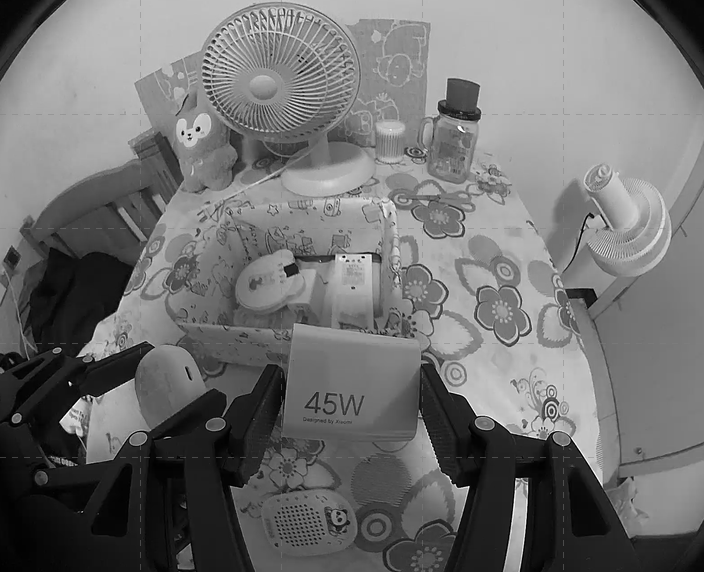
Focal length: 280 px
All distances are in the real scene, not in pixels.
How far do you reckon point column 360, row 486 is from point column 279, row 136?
Approximately 43.6 centimetres.
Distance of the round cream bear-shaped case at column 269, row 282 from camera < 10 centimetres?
No.
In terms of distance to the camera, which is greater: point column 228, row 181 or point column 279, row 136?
point column 228, row 181
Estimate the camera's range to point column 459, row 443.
Estimated at 6.5 centimetres.
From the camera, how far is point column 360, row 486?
About 21.2 centimetres.
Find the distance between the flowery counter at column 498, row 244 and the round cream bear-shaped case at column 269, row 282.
Somewhere around 32.3 centimetres.
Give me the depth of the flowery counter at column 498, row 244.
The depth is 36.6 centimetres.
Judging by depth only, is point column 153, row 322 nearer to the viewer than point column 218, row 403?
No.
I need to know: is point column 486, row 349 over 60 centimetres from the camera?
No.
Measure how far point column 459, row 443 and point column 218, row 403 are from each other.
Looks like 11.3 centimetres.
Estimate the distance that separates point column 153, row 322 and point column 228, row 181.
Just about 31.0 centimetres.
